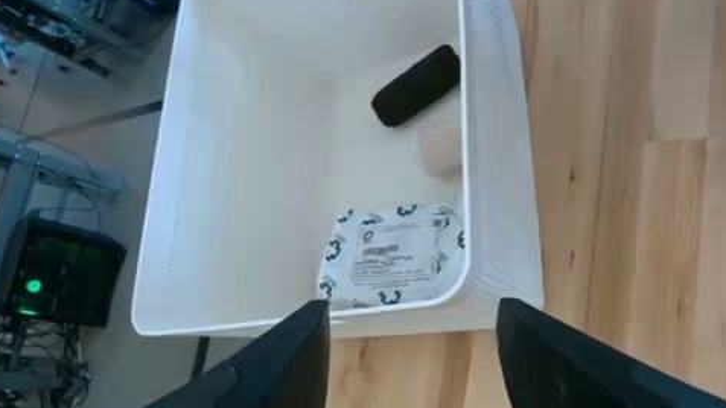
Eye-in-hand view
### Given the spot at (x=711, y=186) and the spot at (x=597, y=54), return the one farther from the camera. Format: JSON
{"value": "spot at (x=597, y=54)"}

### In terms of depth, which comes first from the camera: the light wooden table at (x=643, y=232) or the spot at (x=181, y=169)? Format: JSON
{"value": "light wooden table at (x=643, y=232)"}

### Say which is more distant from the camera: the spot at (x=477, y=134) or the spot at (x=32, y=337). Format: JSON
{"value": "spot at (x=32, y=337)"}

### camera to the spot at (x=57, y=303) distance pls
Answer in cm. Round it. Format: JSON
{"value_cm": 238}

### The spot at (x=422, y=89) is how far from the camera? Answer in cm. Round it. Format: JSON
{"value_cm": 56}

